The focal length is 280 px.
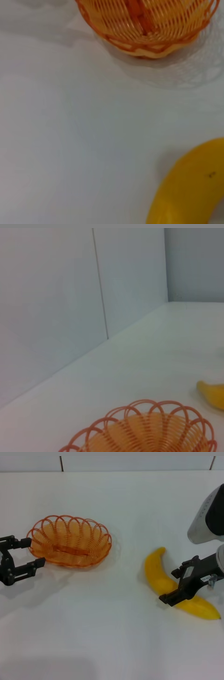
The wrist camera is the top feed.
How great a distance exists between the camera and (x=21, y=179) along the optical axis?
218 mm

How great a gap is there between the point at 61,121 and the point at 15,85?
6.0 centimetres

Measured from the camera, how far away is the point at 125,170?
213 millimetres

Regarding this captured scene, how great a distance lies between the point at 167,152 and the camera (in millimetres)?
216

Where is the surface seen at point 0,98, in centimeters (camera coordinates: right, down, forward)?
(-9.9, -1.2, 25.6)

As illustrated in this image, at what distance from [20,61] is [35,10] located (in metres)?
0.07

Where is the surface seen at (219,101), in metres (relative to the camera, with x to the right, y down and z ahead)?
(0.089, -0.009, 0.233)

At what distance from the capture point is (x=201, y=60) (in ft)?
0.83

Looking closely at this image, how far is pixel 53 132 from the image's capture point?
0.23m

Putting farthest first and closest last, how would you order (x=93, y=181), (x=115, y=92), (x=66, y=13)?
(x=66, y=13) → (x=115, y=92) → (x=93, y=181)

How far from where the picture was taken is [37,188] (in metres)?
0.21

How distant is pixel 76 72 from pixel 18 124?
6.9 cm

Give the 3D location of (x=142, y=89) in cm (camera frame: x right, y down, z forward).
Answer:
(2.6, -1.9, 24.6)

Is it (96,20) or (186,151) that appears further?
(96,20)

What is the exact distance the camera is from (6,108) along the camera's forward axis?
25.1 cm

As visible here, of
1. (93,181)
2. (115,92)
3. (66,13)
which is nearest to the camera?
(93,181)

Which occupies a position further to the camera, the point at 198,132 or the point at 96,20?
the point at 96,20

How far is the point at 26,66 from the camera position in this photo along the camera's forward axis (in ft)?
0.89

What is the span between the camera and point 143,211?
0.20 m

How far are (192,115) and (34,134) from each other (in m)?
0.13

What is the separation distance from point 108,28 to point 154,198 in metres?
0.16

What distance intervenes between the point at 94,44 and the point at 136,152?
0.12 meters
